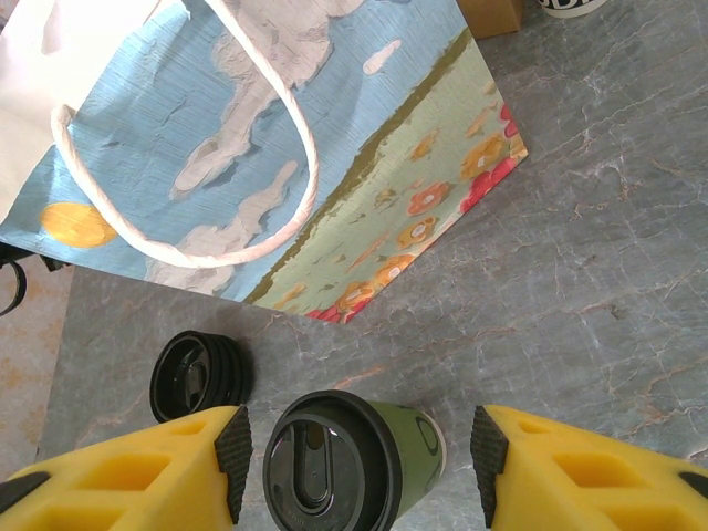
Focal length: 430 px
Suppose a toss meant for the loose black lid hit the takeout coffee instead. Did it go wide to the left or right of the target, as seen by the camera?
Right.
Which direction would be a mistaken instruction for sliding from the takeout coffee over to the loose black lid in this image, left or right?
Right.
